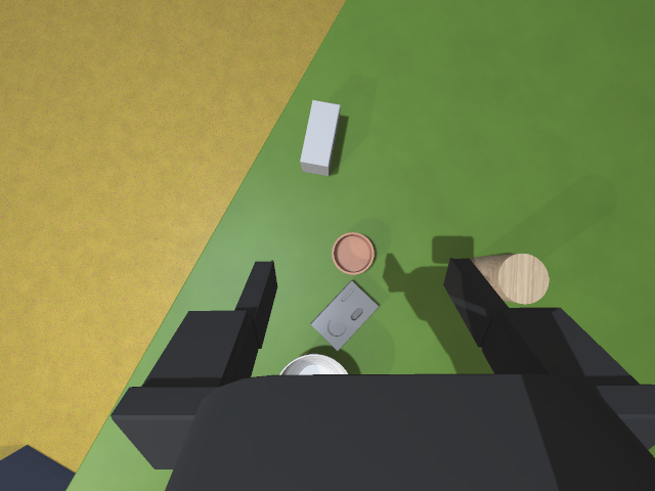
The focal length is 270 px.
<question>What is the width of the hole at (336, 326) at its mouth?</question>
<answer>2.3 centimeters</answer>
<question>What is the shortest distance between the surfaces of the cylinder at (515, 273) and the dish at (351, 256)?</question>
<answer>11.7 centimeters</answer>
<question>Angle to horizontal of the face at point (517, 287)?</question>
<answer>0°</answer>
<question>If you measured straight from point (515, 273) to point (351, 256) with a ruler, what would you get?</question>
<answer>17.5 centimeters</answer>
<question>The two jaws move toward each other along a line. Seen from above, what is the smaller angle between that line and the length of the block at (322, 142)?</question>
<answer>78°</answer>
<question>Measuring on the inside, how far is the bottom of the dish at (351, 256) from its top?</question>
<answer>1.3 centimeters</answer>
